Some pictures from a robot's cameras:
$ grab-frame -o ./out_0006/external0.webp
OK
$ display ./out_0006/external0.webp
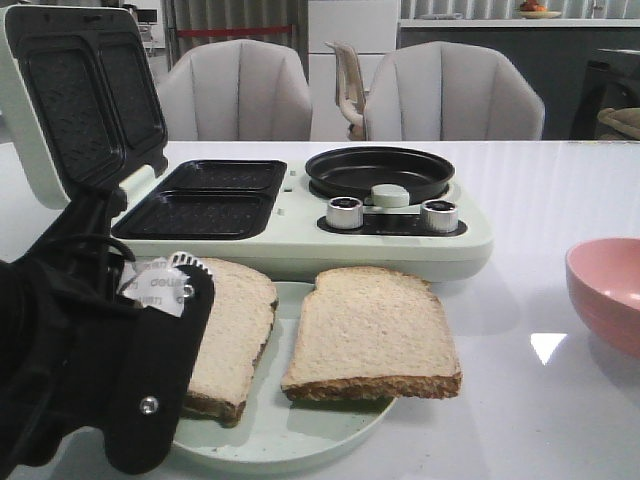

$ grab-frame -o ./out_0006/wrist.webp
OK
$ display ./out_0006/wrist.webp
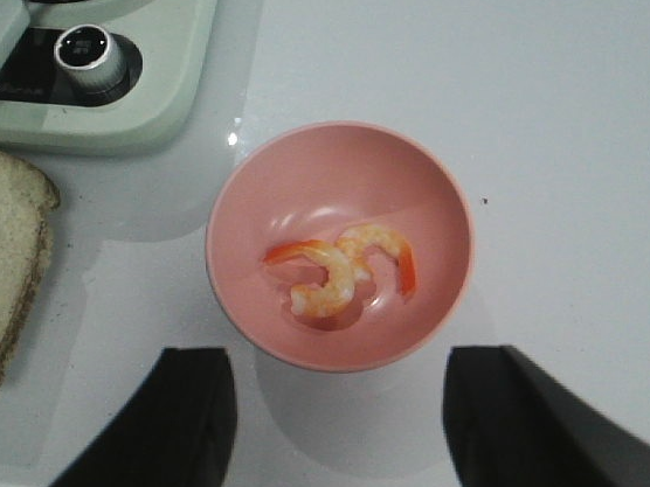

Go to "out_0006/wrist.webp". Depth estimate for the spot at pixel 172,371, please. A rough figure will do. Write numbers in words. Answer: ten centimetres
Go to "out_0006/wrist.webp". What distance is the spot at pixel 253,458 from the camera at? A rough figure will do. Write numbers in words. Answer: thirty-one centimetres
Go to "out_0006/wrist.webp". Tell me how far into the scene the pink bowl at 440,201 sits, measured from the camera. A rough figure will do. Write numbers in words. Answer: thirty-two centimetres
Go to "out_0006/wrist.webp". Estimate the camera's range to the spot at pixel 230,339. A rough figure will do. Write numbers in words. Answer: thirty-four centimetres
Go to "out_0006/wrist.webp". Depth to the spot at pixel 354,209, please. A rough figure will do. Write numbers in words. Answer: thirty-five centimetres
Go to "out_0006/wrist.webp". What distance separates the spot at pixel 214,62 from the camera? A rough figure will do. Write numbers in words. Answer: forty-one centimetres
